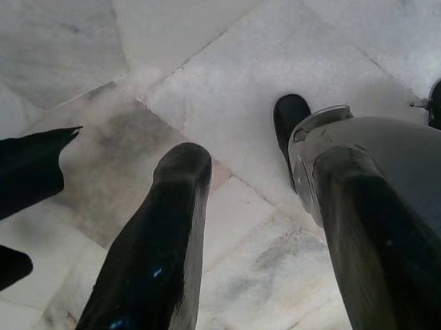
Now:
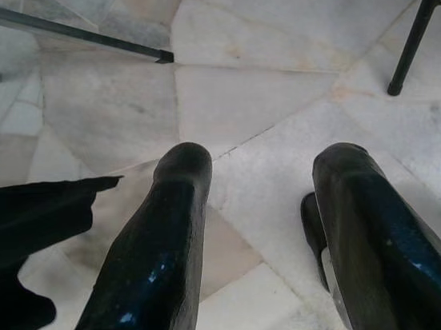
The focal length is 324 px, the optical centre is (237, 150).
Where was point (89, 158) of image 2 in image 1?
[31, 93]
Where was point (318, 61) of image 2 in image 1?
out of view
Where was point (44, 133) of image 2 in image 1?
out of view
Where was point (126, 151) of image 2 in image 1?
[70, 79]
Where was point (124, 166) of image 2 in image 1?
[71, 97]
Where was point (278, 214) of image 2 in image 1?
[242, 126]
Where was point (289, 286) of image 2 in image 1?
[261, 195]
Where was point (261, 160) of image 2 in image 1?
[217, 70]
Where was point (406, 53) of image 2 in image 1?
out of view
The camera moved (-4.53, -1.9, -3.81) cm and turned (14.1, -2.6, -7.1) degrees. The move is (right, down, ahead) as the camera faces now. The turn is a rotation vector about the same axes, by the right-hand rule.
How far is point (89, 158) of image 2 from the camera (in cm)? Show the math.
In image 1: (31, 93)
Lens distortion: small
Corrected for the turn = (31, 93) rotated by (-14.1, 2.6, 7.1) degrees = (58, 151)
Disparity in x = 58 - 89 = -31 px
Pixels from centre = 58 - 237 = -179 px
Depth = (focal length · move right - pixels from centre · move ahead) / disparity = (324 · (-4.53) - (-179) · (-3.81)) / (-31) = (-1467.72 - 681.99) / (-31) = -2149.71 / (-31) = 69.3 cm
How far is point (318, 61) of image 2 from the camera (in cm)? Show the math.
In image 1: out of view, so can't triangulate
Depth ≈ 62.3 cm
